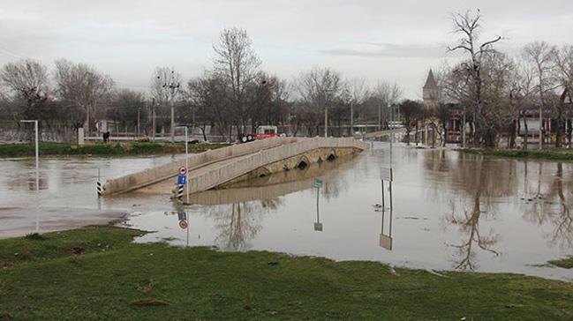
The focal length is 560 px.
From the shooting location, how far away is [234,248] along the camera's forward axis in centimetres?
1568

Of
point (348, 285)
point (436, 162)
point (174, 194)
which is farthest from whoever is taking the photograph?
point (436, 162)

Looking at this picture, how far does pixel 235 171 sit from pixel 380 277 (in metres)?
22.9

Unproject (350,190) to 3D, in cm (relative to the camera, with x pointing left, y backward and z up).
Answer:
(-356, -3155, -171)

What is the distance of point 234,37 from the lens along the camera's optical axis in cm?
6962

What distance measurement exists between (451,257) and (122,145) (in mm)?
47637

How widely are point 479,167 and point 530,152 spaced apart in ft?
43.9

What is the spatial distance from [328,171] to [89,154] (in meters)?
24.3

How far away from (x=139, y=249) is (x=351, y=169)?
33084 millimetres

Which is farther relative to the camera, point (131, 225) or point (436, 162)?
point (436, 162)

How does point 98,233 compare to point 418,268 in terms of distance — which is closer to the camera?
point 418,268

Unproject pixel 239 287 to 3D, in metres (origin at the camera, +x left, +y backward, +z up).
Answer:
(0.88, -10.63, -2.41)

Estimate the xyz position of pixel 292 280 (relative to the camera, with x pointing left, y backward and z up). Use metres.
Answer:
(-0.13, -11.41, -2.44)

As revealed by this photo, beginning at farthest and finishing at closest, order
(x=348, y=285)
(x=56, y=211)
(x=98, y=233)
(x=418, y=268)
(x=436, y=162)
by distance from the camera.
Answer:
1. (x=436, y=162)
2. (x=56, y=211)
3. (x=98, y=233)
4. (x=418, y=268)
5. (x=348, y=285)

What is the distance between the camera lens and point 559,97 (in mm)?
70375

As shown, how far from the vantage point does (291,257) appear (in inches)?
549

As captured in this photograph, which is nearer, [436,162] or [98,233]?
[98,233]

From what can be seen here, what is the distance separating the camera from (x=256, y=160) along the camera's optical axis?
37.2 m

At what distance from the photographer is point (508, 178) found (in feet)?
123

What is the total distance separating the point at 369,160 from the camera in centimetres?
5744

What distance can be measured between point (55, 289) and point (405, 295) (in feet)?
20.8

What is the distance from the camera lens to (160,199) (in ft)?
84.9

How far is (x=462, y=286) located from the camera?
1111 centimetres
